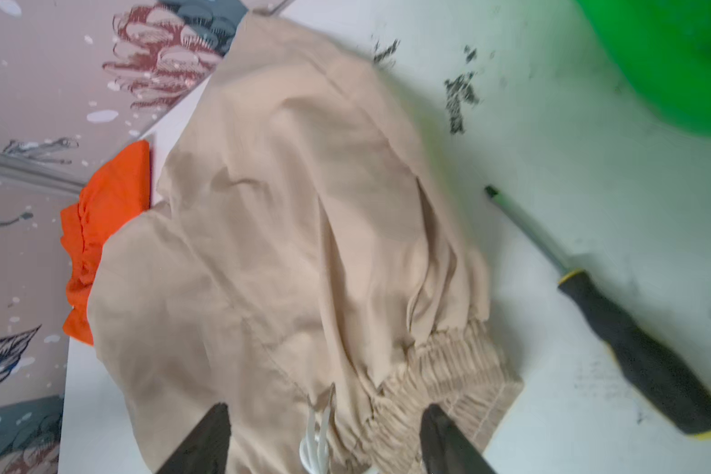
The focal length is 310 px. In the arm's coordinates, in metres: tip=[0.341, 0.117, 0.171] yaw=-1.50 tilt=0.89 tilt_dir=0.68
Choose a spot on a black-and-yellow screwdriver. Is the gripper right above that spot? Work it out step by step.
Black-and-yellow screwdriver: at (655, 370)
Going straight down, the gripper lands at: (437, 367)
Error right in the picture ≈ 0.102 m
Error up in the picture ≈ 0.005 m
Picture right, in the arm's axes = (cos(yaw), sin(yaw)) = (cos(-1.50), sin(-1.50)) = (0.071, -0.997)
Picture up, in the arm's axes = (-sin(yaw), cos(yaw)) = (0.997, 0.071)
Move = error right × picture right + error up × picture up = 0.102 × (0.071, -0.997) + 0.005 × (0.997, 0.071) = (0.012, -0.101) m
Goal = tip + move = (0.341, 0.117) + (0.012, -0.101) = (0.353, 0.016) m
Distance to move = √(0.012² + (-0.101)²) = 0.102 m
Lined up (within 0.02 m)? 0.102 ≥ 0.02, so no
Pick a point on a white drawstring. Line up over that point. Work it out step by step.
White drawstring: at (313, 450)
Going straight down, the gripper lands at: (437, 367)
Error right in the picture ≈ -0.101 m
Error up in the picture ≈ -0.066 m
Picture right, in the arm's axes = (cos(yaw), sin(yaw)) = (cos(-1.50), sin(-1.50)) = (0.071, -0.997)
Picture up, in the arm's axes = (-sin(yaw), cos(yaw)) = (0.997, 0.071)
Move = error right × picture right + error up × picture up = -0.101 × (0.071, -0.997) + (-0.066) × (0.997, 0.071) = (-0.073, 0.096) m
Goal = tip + move = (0.341, 0.117) + (-0.073, 0.096) = (0.268, 0.213) m
Distance to move = √((-0.073)² + 0.096²) = 0.121 m
Already lined up (within 0.02 m)? 0.121 ≥ 0.02, so no
